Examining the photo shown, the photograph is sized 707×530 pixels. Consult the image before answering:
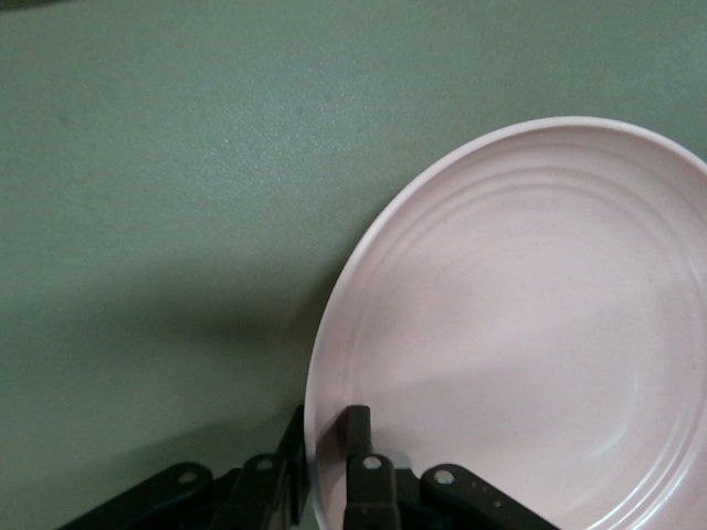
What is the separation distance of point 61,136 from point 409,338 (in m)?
0.135

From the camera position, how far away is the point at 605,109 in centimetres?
17.3

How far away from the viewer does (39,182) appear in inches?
5.38

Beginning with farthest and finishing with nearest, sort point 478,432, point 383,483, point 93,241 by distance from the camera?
point 478,432, point 93,241, point 383,483

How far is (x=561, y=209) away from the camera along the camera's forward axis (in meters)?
0.161

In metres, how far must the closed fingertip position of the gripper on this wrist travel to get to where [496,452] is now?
0.067

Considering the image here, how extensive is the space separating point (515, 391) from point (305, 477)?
8.7cm

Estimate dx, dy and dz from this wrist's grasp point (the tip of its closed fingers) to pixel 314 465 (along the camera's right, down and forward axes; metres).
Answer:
(-0.003, 0.000, -0.028)

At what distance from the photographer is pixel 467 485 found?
4.16 inches

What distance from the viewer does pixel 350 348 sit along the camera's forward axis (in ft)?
0.491

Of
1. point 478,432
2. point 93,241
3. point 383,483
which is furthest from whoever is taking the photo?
point 478,432

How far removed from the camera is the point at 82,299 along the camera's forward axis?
0.466 ft

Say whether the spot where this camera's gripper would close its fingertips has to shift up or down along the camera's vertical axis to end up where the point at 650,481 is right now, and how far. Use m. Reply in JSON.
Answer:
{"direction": "down", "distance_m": 0.027}

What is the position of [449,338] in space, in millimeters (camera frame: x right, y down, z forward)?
(35, 26, 161)

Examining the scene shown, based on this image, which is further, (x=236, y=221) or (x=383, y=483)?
(x=236, y=221)

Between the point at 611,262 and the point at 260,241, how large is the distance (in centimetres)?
13.7

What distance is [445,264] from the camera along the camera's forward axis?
0.512 ft

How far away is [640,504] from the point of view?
0.583 ft

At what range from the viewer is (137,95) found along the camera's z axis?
5.51 inches

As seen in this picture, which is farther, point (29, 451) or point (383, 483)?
point (29, 451)

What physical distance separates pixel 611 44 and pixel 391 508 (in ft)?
0.620

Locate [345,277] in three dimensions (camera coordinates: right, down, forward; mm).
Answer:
(-4, 3, 140)

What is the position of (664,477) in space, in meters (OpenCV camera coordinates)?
(0.129, 0.087, 0.179)

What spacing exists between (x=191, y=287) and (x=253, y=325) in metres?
0.025

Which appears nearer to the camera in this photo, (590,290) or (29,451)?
(29,451)

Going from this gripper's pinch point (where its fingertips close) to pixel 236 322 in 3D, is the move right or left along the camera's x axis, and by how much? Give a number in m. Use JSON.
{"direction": "left", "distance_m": 0.032}

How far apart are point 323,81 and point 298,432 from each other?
121 millimetres
